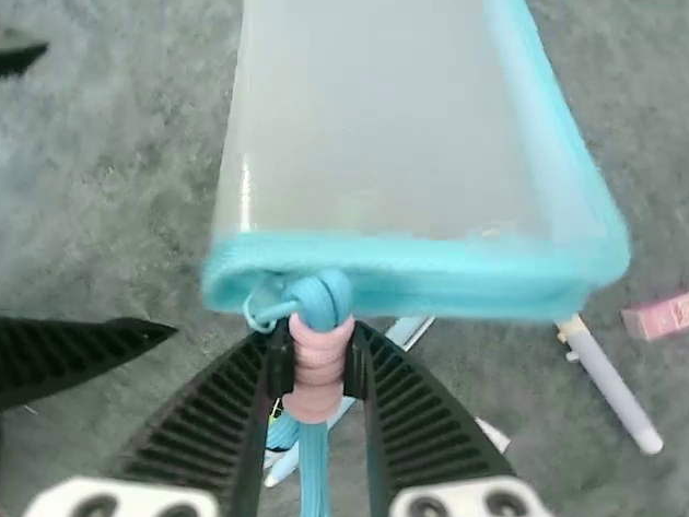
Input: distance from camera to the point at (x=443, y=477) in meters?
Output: 0.081
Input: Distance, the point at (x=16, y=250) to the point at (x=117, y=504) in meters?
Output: 0.217
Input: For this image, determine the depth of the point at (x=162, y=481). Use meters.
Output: 0.077
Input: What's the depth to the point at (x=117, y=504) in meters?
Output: 0.071
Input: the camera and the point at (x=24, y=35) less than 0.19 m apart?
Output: yes
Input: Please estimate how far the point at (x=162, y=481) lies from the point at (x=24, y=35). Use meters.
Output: 0.103
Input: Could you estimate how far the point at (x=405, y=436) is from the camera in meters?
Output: 0.090
